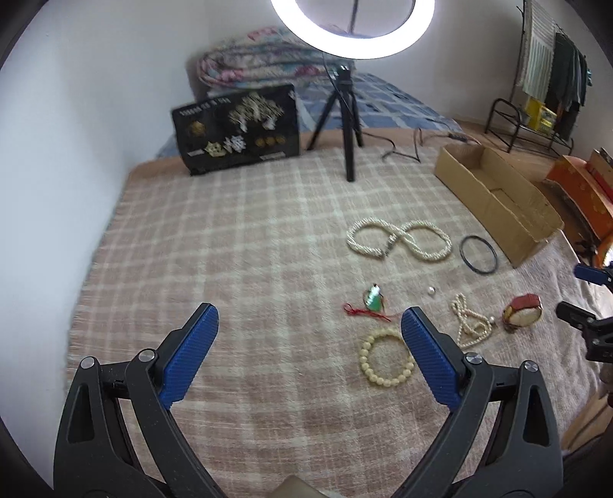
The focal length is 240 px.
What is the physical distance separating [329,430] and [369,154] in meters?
0.47

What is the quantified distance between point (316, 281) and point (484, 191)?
297mm

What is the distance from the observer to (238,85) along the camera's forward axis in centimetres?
85.8

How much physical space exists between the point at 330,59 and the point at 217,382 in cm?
119.0

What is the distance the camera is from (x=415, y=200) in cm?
35.7

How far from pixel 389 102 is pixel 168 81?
0.85m

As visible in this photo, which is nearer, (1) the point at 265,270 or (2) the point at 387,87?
(1) the point at 265,270

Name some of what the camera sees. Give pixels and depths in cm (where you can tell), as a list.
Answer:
- black tripod (347, 115): 35.5 cm
- plaid blanket (249, 249): 30.2 cm
- cream bead bracelet (385, 363)
- open cardboard box (498, 199)
- red watch (523, 312)
- black printed bag (238, 128): 38.7 cm

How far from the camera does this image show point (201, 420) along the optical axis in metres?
0.17

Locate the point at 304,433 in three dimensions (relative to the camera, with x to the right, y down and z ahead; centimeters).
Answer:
(-0.3, 17.5, 16.4)

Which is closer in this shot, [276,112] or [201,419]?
[201,419]

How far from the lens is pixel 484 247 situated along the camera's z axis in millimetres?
288

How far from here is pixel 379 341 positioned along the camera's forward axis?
0.22 m

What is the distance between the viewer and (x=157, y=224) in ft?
1.12

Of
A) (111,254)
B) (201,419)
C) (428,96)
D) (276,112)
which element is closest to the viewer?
(201,419)

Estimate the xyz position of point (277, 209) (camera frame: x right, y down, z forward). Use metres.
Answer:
(-0.045, -0.048, 0.350)

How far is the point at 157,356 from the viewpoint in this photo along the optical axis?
6.3 centimetres

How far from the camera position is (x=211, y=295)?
10.16 inches
